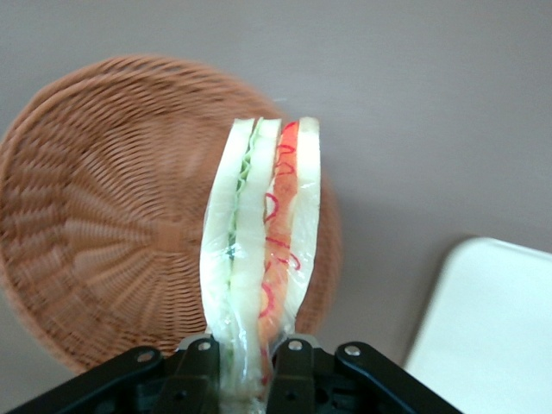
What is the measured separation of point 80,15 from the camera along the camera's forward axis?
288mm

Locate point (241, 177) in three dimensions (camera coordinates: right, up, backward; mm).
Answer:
(-16, 15, -149)

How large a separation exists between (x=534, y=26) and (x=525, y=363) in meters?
0.30

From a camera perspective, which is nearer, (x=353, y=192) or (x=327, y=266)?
(x=327, y=266)

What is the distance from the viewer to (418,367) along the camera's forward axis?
326mm

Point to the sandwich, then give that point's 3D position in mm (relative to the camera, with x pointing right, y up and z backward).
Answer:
[260,250], at (-7, -15, -133)

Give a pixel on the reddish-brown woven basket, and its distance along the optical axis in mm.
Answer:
[104,234], 310 mm

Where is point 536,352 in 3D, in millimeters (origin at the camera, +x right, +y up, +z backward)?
(245, -133, -316)

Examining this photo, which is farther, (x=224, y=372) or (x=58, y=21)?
(x=58, y=21)

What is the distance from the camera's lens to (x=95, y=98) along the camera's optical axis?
257mm

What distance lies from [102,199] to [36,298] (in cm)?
10.4

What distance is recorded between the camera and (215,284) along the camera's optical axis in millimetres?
128

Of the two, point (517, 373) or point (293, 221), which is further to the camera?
point (517, 373)

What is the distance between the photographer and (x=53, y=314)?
0.30 m

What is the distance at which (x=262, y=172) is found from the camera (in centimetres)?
15.0

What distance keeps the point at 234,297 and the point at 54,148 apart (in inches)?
9.46

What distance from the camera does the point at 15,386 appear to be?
0.37m

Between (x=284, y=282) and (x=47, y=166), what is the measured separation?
0.841ft

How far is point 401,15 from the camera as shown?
270 millimetres
